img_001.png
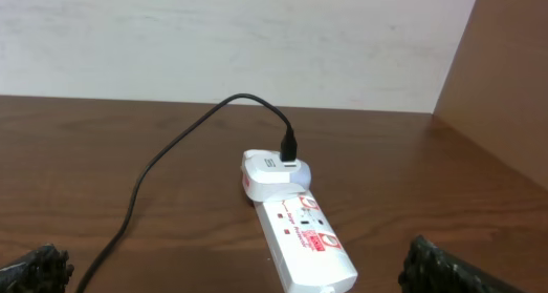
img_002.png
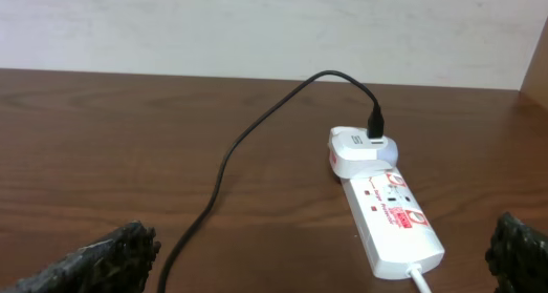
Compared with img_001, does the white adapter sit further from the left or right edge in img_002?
Left
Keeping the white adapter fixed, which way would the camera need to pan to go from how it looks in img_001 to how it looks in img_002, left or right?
Left
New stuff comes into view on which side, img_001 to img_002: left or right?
Left
